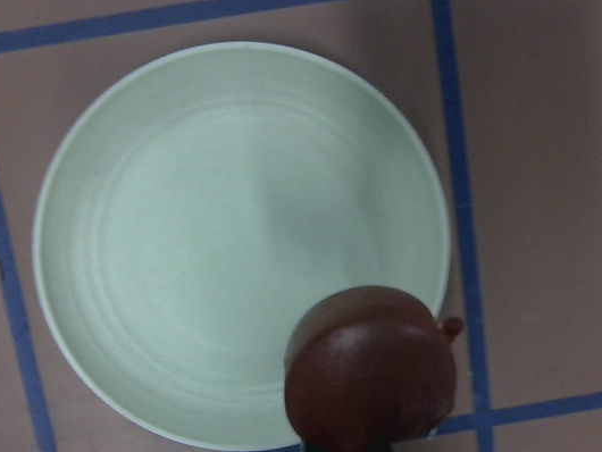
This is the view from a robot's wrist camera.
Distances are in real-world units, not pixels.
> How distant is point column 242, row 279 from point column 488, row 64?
The direct distance between point column 488, row 64 and point column 242, row 279 works out to 0.170m.
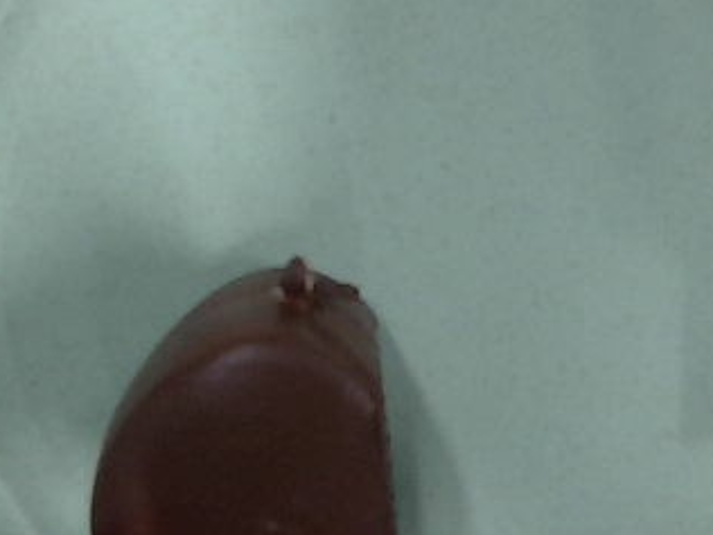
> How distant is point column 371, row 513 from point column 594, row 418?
The direct distance between point column 594, row 418 and point column 371, row 513 works out to 0.053m.
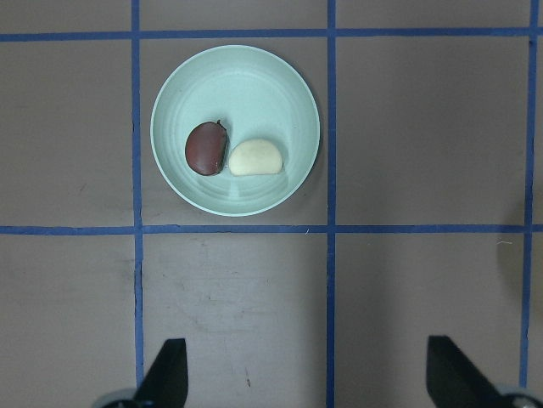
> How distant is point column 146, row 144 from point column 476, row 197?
The direct distance between point column 476, row 197 and point column 146, row 144 works out to 0.415m.
